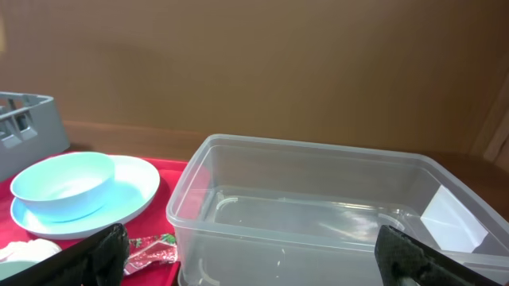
1. For moving the light blue plate at pixel (137,175) to the red tray at pixel (149,225), state the direction in the image: up or down.
Down
2. Determine if the pale blue bowl at pixel (62,187) sits right or left of the red tray at pixel (149,225) in the picture.
Left
3. Tell me: which way should the gripper move sideways to line up with the light blue plate at pixel (137,175), left or right?
Left
4. With a forward move of 0.14 metres, do the fingertips end up short of where they'd be level with the red tray at pixel (149,225)? (yes/no)
Yes
